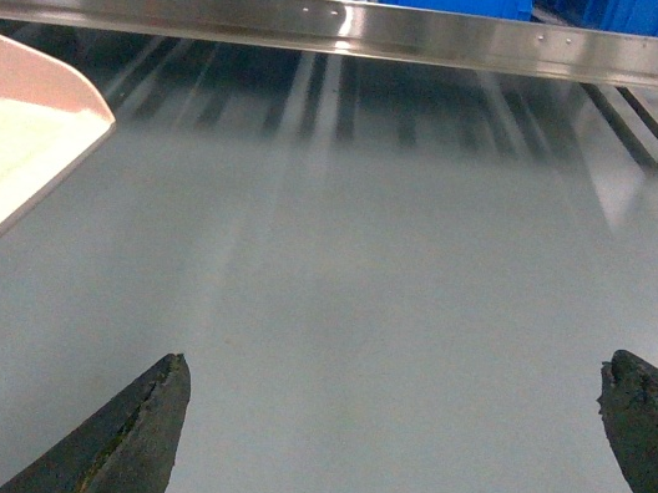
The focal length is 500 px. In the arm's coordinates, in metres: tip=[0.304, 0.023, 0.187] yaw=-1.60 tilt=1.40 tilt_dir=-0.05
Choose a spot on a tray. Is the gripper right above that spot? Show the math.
Tray: pixel (10, 140)
Spot straight below the gripper: below the picture
Error right in the picture ≈ -0.196 m
Error up in the picture ≈ 0.193 m
Picture right, in the arm's axes = (cos(yaw), sin(yaw)) = (cos(-1.60), sin(-1.60)) = (-0.029, -1.000)
Picture up, in the arm's axes = (-sin(yaw), cos(yaw)) = (1.000, -0.029)
Move = error right · picture right + error up · picture up = -0.196 · (-0.029, -1.000) + 0.193 · (1.000, -0.029) = (0.199, 0.190) m
New position = tip + move = (0.304, 0.023) + (0.199, 0.190) = (0.503, 0.213) m
Distance to move = √(0.199² + 0.190²) = 0.275 m
Lined up (within 0.02 m)? 0.275 ≥ 0.02, so no
